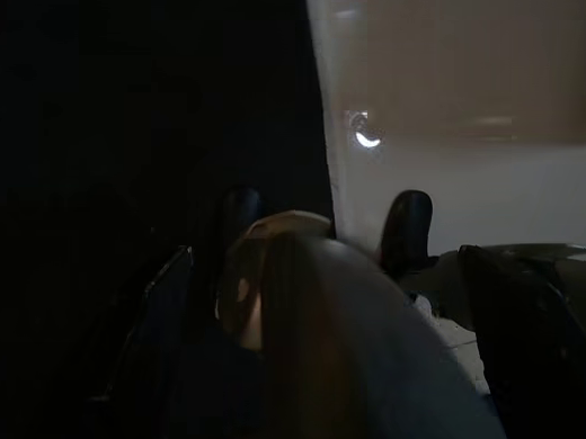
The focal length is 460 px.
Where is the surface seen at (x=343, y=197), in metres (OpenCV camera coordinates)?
(0.078, -0.034, 0.707)

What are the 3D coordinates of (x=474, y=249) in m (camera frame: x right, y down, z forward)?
(0.042, 0.007, 0.104)

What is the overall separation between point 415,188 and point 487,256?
2.189 feet

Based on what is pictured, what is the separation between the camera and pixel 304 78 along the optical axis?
634 mm

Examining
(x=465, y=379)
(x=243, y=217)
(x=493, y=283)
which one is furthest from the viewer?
(x=243, y=217)

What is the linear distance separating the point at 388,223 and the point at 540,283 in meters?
0.64

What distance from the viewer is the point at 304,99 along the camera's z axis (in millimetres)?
639

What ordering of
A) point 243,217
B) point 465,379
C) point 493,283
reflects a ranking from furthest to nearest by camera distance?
1. point 243,217
2. point 465,379
3. point 493,283

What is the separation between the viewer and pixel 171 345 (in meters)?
0.10

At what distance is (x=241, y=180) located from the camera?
63.3 cm

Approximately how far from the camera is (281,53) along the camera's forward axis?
62.2 centimetres

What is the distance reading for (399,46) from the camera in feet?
2.31

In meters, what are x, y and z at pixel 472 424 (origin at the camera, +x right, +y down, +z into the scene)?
(0.042, 0.048, 0.106)

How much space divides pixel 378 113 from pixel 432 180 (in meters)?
0.15

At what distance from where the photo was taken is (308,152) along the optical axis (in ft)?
2.12

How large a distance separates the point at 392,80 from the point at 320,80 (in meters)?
0.13

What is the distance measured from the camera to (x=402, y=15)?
2.275 ft

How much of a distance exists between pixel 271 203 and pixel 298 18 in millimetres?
258

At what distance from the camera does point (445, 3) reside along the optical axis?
0.71 m

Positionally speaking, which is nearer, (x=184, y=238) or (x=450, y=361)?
(x=450, y=361)

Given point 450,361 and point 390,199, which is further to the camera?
point 390,199

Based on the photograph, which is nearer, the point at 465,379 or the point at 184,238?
the point at 465,379

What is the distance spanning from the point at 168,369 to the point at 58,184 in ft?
1.87
